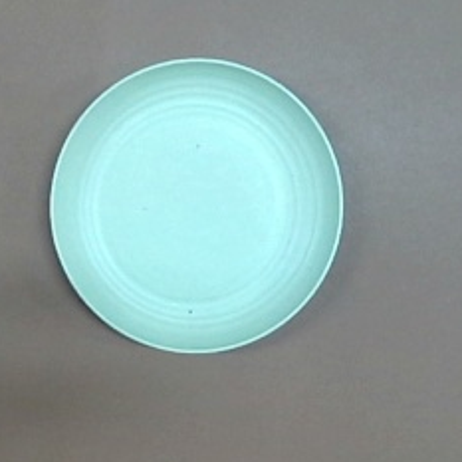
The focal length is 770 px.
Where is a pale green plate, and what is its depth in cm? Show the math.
Pixel: (197, 177)
Edge pixels: (50, 206), (342, 206)
Apparent size = 342 - 50 = 292 px
True size: about 22.7 cm
Distance = focal length * true size / apparent size = 770 * 22.7 / 292 = 59.9 cm
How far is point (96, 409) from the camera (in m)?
0.638
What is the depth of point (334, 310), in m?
0.626
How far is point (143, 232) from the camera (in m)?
0.612
